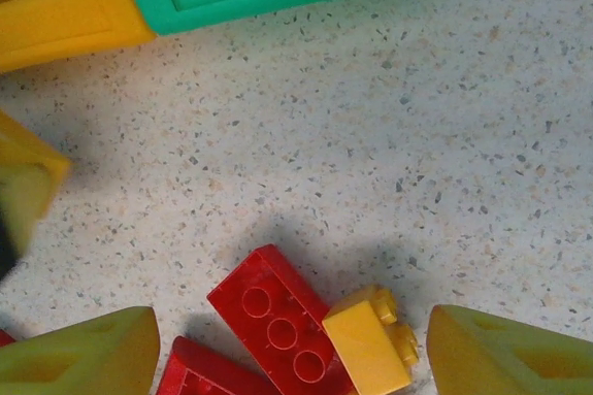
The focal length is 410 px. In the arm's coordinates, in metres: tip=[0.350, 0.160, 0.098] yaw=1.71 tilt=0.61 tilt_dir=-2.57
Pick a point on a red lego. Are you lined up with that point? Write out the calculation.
Red lego: pixel (269, 306)
Spot straight below the gripper: (347, 273)
Offset right in the picture ≈ -0.028 m
Offset up in the picture ≈ -0.011 m
Picture right, in the arm's axes = (cos(yaw), sin(yaw)) = (cos(1.71), sin(1.71)) = (-0.139, 0.990)
Picture up, in the arm's axes = (-sin(yaw), cos(yaw)) = (-0.990, -0.139)
Move = offset right × picture right + offset up × picture up = -0.028 × (-0.139, 0.990) + (-0.011) × (-0.990, -0.139) = (0.015, -0.026) m
Goal = tip + move = (0.350, 0.160) + (0.015, -0.026) = (0.365, 0.134) m
Length of the move = √(0.015² + (-0.026)²) = 0.030 m
Lined up (within 0.02 m)? 0.030 ≥ 0.02, so no
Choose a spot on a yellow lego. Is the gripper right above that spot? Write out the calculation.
Yellow lego: pixel (374, 346)
Spot straight below the gripper: (347, 273)
Offset right in the picture ≈ 0.014 m
Offset up in the picture ≈ -0.020 m
Picture right, in the arm's axes = (cos(yaw), sin(yaw)) = (cos(1.71), sin(1.71)) = (-0.139, 0.990)
Picture up, in the arm's axes = (-sin(yaw), cos(yaw)) = (-0.990, -0.139)
Move = offset right × picture right + offset up × picture up = 0.014 × (-0.139, 0.990) + (-0.020) × (-0.990, -0.139) = (0.018, 0.017) m
Goal = tip + move = (0.350, 0.160) + (0.018, 0.017) = (0.368, 0.177) m
Length of the move = √(0.018² + 0.017²) = 0.025 m
Lined up (within 0.02 m)? 0.025 ≥ 0.02, so no
